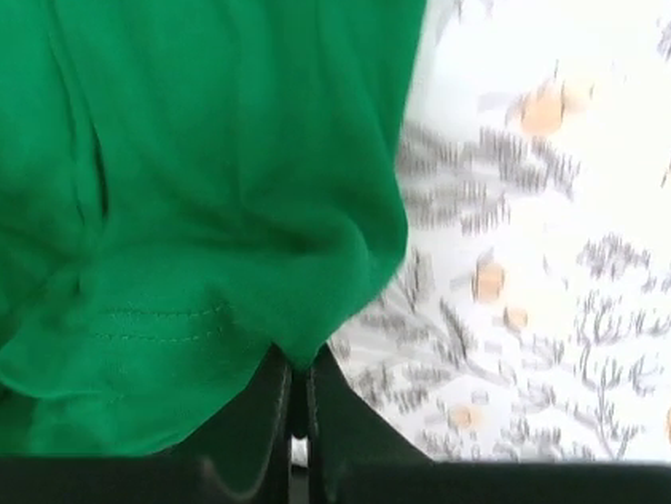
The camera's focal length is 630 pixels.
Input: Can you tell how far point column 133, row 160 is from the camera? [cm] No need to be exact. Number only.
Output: 21
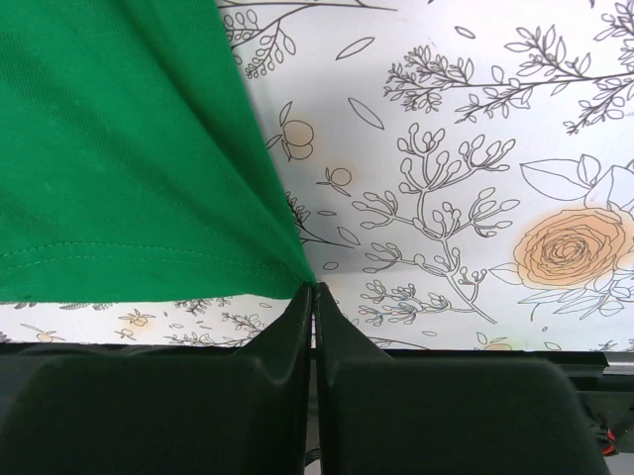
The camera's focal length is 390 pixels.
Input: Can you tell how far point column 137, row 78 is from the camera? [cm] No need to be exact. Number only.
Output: 11
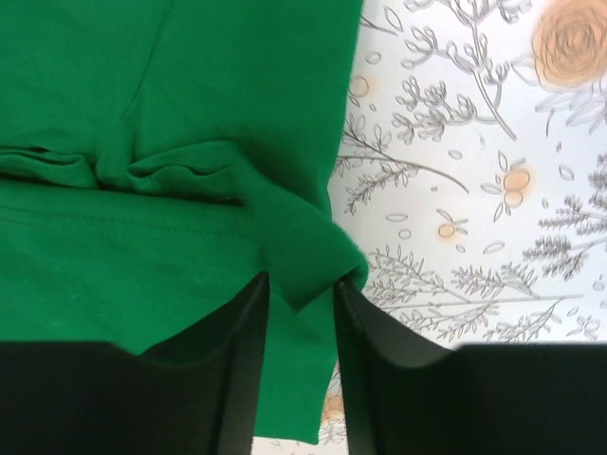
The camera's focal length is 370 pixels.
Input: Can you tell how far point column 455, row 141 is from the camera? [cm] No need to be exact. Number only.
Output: 18
